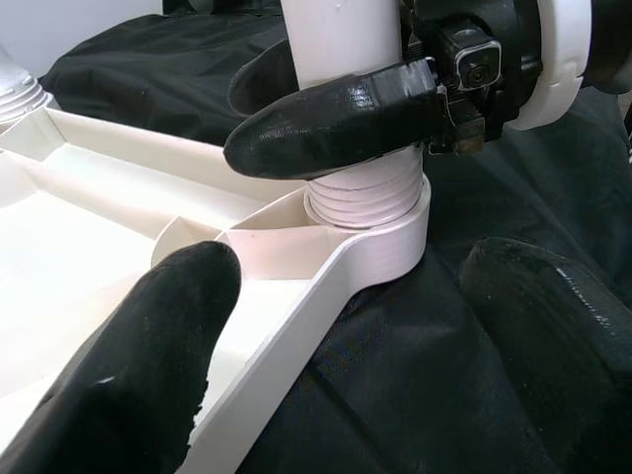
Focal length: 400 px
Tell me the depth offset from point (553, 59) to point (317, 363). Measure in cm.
7.6 cm, approximately.

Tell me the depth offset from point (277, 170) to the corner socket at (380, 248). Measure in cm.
6.2 cm, approximately.

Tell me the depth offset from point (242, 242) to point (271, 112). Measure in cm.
-7.5 cm, approximately.

